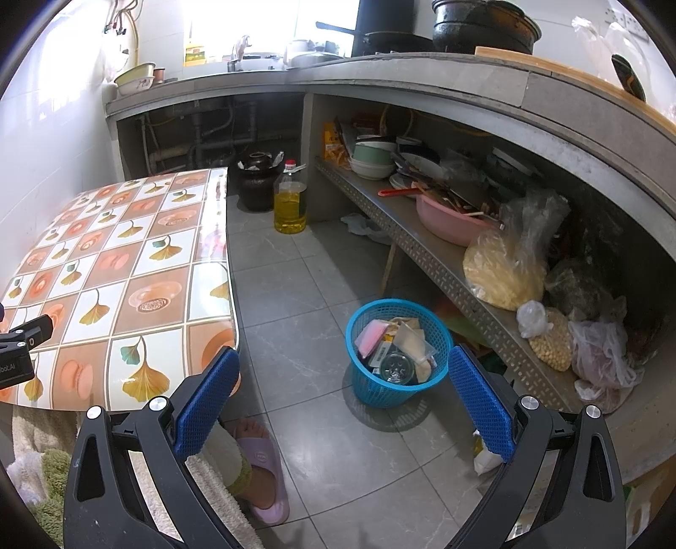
The spot at pixel x=158, y=350 and the dark jar at x=256, y=182: how much farther off is the second one? No need to be exact.
Answer:
40 inches
Distance of the spot at pixel x=333, y=407 from the lens? No need to be exact.
Answer:
24 inches
does the oil bottle at x=290, y=203 sit closer to the lens than the purple slipper at x=260, y=451 does
Answer yes or no.
Answer:
no
Work out how far the pink basin at x=448, y=222 is from the camera's viewpoint. No need to be exact.
Answer:
21 inches
